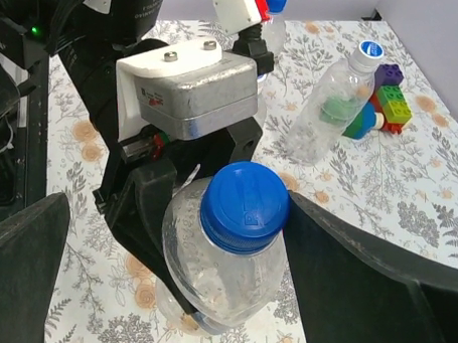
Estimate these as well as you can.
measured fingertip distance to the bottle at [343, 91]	0.399 metres
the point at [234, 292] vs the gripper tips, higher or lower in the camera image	lower
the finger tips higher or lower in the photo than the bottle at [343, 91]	lower
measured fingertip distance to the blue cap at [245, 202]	0.028 metres
